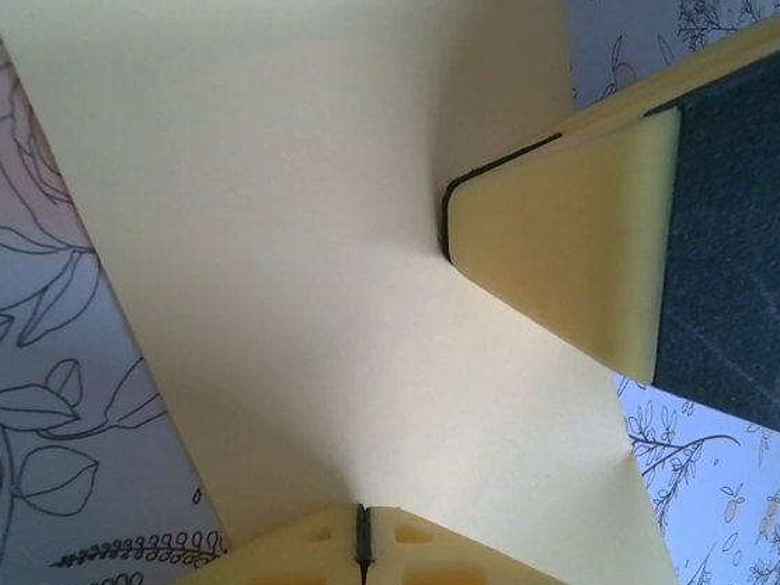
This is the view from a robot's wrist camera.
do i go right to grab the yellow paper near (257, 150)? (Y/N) N
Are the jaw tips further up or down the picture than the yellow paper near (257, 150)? down
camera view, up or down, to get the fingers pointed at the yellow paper up
